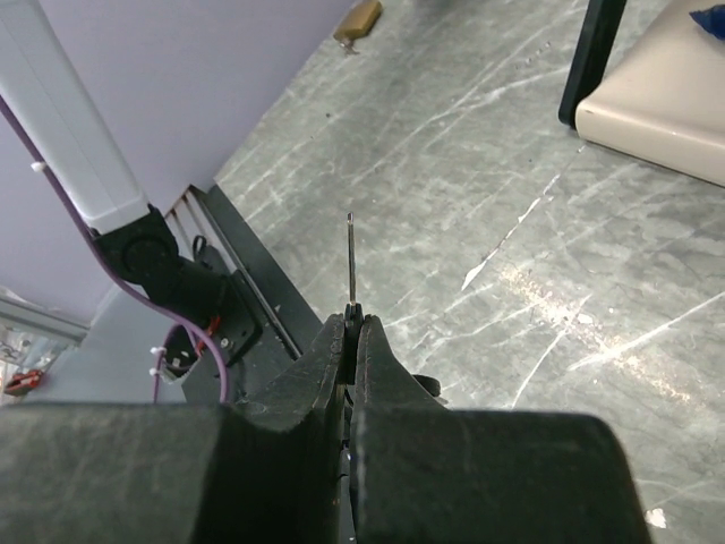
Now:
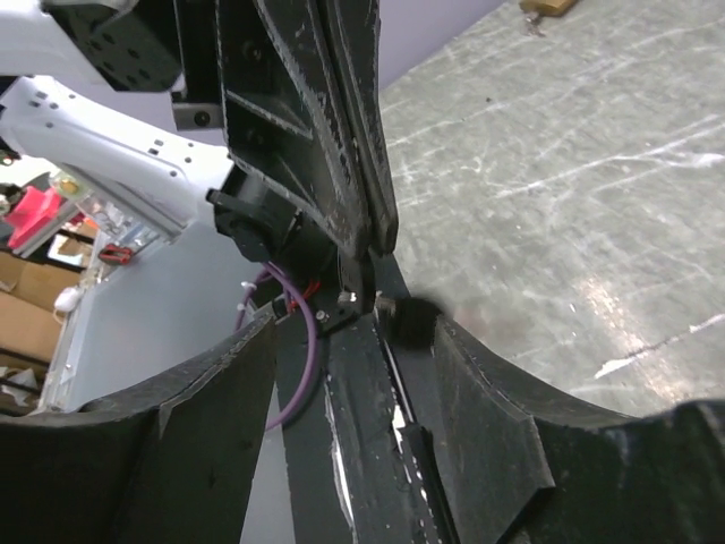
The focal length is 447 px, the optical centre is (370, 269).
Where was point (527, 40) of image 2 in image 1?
[347, 60]
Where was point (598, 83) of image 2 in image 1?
[406, 71]
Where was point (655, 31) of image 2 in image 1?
[435, 20]
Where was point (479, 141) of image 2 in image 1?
[328, 148]
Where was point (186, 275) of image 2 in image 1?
[98, 370]
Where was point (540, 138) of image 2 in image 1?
[374, 127]
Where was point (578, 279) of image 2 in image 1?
[429, 220]
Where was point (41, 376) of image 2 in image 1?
out of view
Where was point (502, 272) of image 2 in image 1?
[370, 241]
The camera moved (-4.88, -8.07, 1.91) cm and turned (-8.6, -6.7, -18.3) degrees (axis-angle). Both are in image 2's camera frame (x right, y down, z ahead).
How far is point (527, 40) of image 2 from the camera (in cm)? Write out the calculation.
Same point in image 1: (347, 60)
Lens distortion: small
With the camera's turn undone = (347, 60) rotated by (8.6, 6.7, 18.3) degrees = (484, -18)
Disparity in y = -18 − 40 = -58 px
Pixels from centre = -18 − 269 = -287 px
Depth = (focal length × move down − pixels from centre × move ahead) ÷ disparity = (447 × (-8.07) − (-287) × 1.91) ÷ (-58) = (-3607.29 − (-548.17)) ÷ (-58) = -3059.12 ÷ (-58) = 52.7 cm
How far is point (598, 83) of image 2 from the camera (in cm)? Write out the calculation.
Same point in image 1: (406, 71)
Lens distortion: small
With the camera's turn undone = (406, 71) rotated by (8.6, 6.7, 18.3) degrees = (543, 12)
Disparity in y = 12 − 83 = -71 px
Pixels from centre = 12 − 269 = -257 px
Depth = (focal length × move down − pixels from centre × move ahead) ÷ disparity = (447 × (-8.07) − (-257) × 1.91) ÷ (-71) = (-3607.29 − (-490.87)) ÷ (-71) = -3116.42 ÷ (-71) = 43.9 cm
